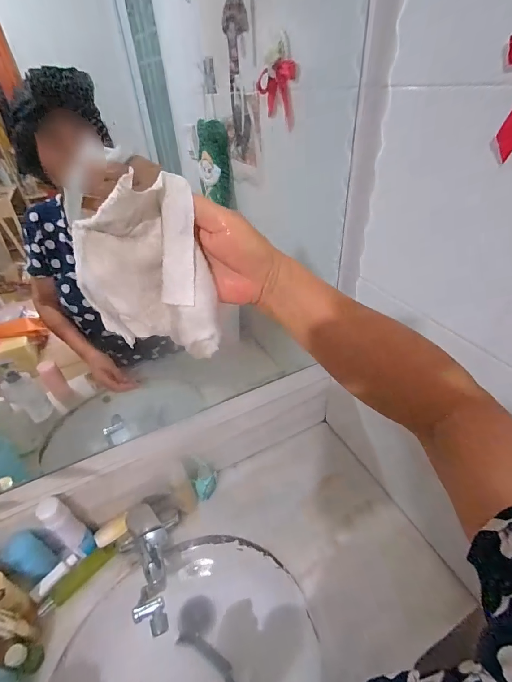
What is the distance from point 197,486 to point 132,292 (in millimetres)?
504

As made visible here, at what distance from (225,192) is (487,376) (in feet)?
2.489

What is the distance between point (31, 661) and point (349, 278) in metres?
0.777

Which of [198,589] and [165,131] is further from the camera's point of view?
[165,131]

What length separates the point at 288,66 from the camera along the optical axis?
53.0 cm

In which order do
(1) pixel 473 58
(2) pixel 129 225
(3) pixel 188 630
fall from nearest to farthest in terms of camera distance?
(2) pixel 129 225 → (1) pixel 473 58 → (3) pixel 188 630

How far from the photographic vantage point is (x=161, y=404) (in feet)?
3.223

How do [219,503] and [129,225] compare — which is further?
[219,503]

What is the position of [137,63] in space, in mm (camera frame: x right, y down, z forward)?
(-521, -1225, 1437)

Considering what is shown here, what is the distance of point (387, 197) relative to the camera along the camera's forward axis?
447mm

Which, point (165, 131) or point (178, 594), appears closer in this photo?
point (178, 594)

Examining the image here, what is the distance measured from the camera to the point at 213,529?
2.228 ft

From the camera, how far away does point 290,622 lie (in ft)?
2.033

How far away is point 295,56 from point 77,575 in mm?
956

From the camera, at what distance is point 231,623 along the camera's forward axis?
652 mm

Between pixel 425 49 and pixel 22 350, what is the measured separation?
253.4 centimetres

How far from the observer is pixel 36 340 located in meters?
2.309

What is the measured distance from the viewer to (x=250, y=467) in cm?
74.2

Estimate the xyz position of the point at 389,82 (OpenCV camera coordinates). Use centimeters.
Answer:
(15.8, -30.7, 38.6)

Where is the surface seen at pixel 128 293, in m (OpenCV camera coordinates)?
(-0.108, -0.040, 0.275)

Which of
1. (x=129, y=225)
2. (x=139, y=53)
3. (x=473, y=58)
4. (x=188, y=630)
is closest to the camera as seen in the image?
(x=129, y=225)

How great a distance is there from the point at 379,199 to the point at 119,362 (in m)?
0.867

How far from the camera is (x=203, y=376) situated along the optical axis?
0.973 metres
